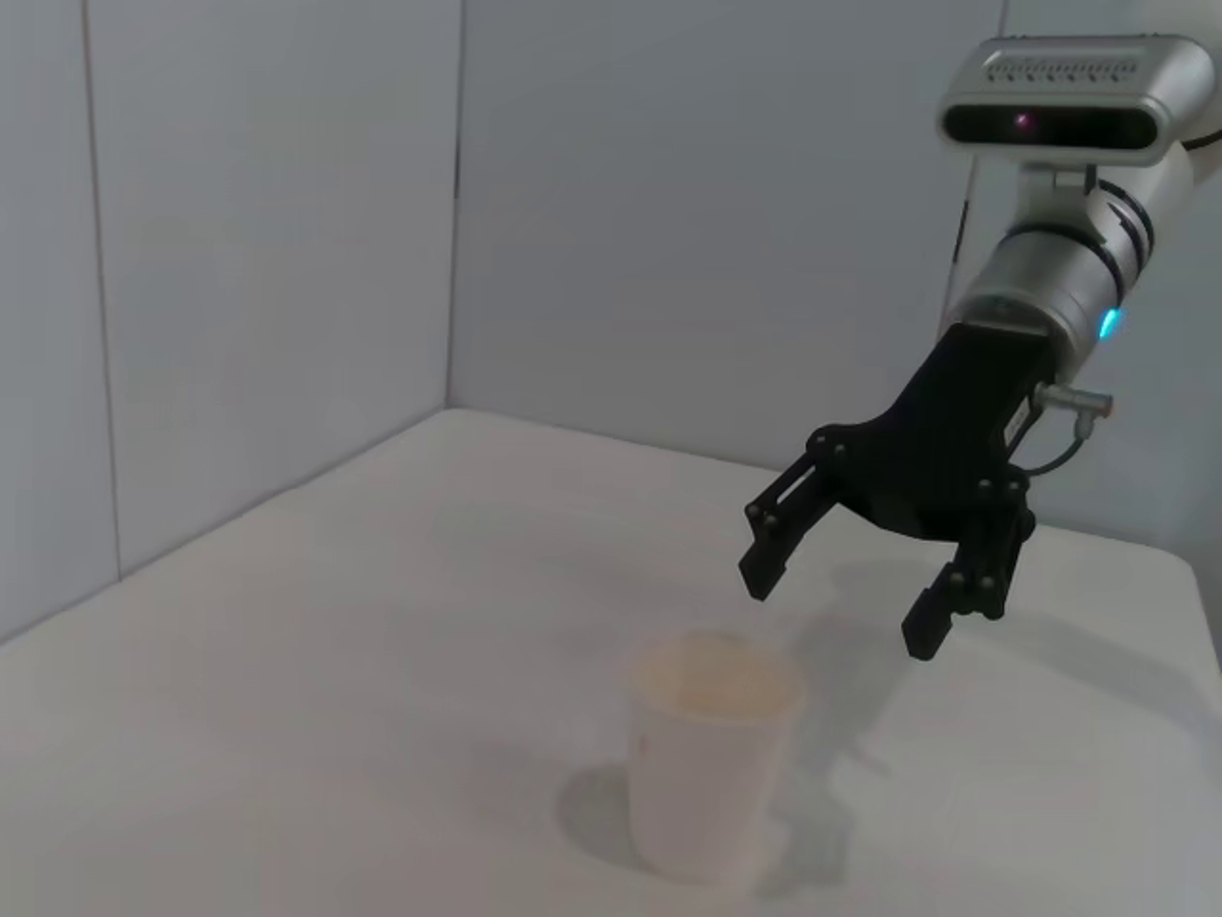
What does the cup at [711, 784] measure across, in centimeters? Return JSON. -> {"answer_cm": 5.7}
